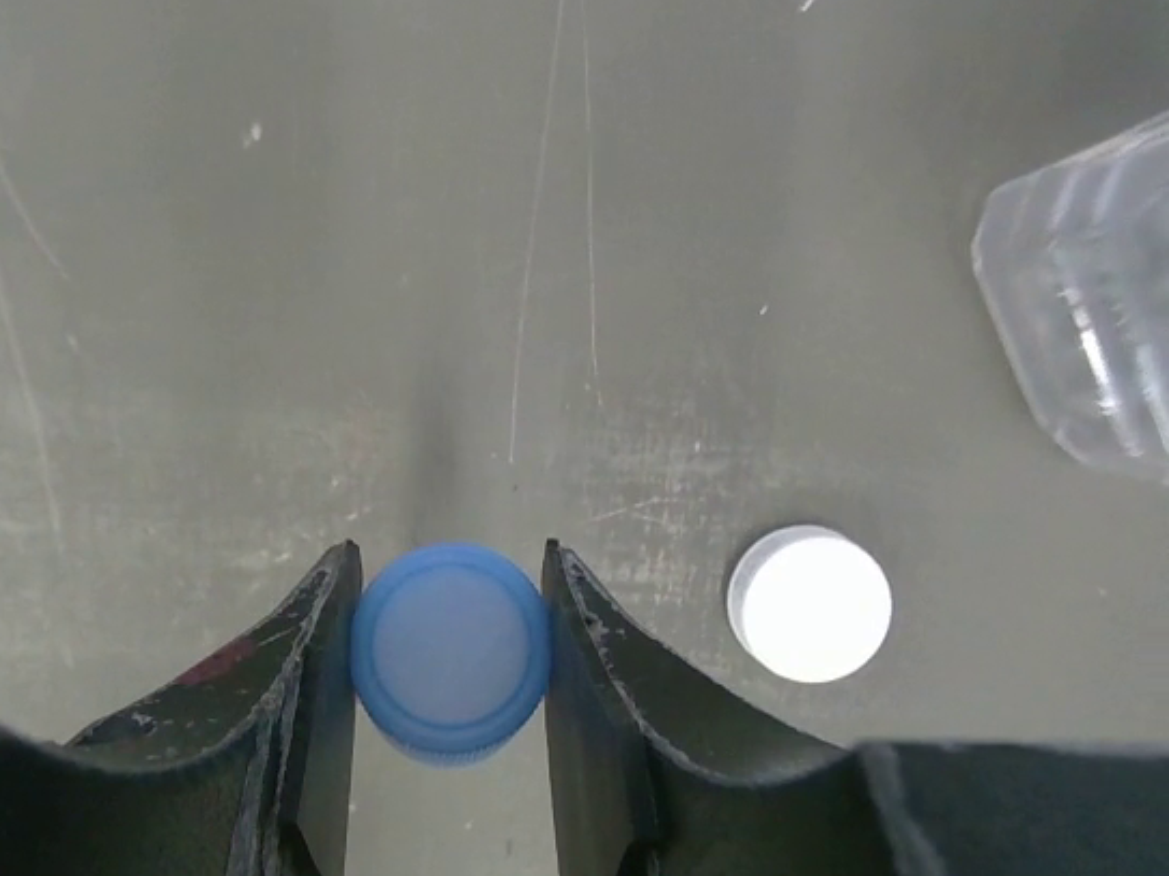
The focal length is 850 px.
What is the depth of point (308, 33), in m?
0.21
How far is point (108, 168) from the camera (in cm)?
21.4
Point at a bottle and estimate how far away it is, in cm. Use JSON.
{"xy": [1071, 248], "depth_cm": 18.5}
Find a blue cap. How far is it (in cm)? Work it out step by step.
Location: (448, 627)
Endpoints: (451, 545), (451, 765)
Apparent size = 765 - 545 = 220 px
Actual size: about 3.2 cm
Distance = focal length * actual size / apparent size = 850 * 3.2 / 220 = 12.4 cm
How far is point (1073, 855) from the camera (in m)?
0.03
